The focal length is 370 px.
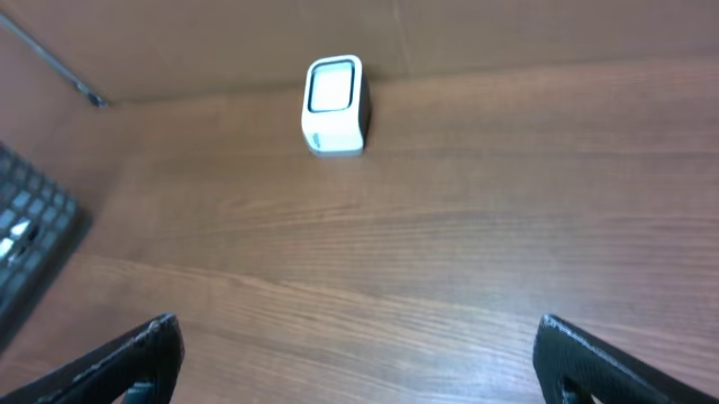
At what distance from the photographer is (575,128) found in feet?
1.532

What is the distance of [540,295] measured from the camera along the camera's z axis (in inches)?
14.69

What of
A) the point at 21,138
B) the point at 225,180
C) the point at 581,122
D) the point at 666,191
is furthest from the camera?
the point at 21,138

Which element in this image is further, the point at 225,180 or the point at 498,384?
the point at 225,180

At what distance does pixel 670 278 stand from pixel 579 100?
254 millimetres

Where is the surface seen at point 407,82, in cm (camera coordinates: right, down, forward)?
(8.6, -19.8, 61.0)

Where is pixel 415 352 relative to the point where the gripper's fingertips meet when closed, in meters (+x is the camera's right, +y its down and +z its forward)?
(0.062, 0.125, 0.285)

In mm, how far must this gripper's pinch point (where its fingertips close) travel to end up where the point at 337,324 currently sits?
345

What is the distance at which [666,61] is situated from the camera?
18.91 inches

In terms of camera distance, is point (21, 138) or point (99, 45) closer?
point (99, 45)

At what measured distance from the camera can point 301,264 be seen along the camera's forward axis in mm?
479

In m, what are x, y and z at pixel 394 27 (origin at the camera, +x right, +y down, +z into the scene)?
(0.059, -0.262, 0.550)

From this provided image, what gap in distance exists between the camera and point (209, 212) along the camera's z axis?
1.914 ft

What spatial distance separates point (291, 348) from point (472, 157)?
0.333 meters

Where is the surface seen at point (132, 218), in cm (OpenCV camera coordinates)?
(-39.3, 3.2, 63.5)

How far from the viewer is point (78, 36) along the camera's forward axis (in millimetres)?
746

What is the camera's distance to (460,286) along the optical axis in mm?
403

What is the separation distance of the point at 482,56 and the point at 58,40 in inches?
34.18

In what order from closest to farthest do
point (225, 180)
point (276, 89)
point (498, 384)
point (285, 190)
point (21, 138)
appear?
point (498, 384) < point (285, 190) < point (225, 180) < point (276, 89) < point (21, 138)

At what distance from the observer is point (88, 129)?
0.861 metres

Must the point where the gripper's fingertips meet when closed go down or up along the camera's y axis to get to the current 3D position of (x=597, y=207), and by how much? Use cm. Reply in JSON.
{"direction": "up", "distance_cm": 2.7}

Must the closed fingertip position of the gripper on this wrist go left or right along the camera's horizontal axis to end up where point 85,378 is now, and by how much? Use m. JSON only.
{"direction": "left", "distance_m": 0.047}

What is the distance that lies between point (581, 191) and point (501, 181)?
8.8 centimetres

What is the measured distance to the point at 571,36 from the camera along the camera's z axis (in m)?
0.496

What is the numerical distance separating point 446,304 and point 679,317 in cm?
20.7

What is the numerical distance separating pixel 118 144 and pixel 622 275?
0.910 metres

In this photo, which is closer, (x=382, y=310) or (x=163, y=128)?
(x=382, y=310)
